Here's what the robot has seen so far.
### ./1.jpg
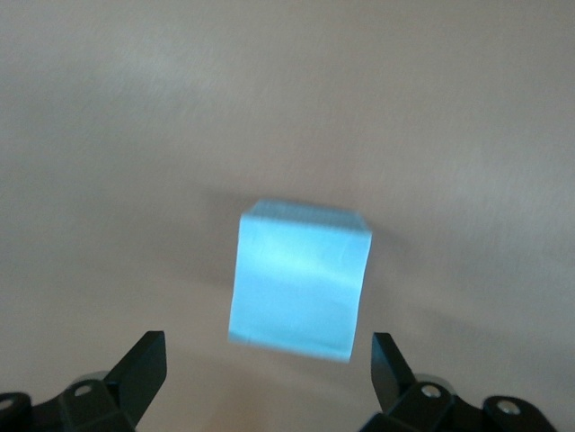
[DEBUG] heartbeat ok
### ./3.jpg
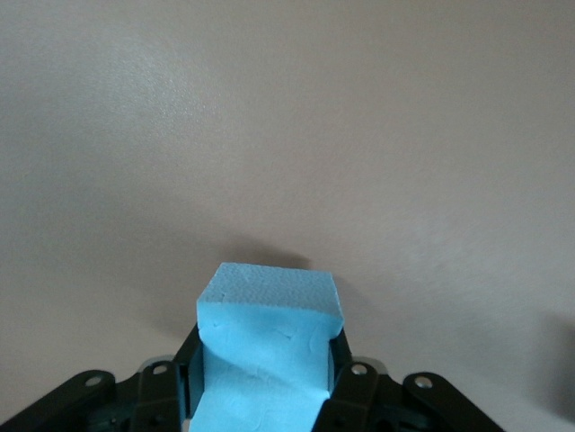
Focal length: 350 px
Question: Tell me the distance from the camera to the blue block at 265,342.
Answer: I'd say 14.0 cm.

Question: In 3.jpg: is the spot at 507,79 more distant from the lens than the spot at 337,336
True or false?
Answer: True

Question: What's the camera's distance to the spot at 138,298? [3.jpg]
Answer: Roughly 21.0 cm from the viewpoint.

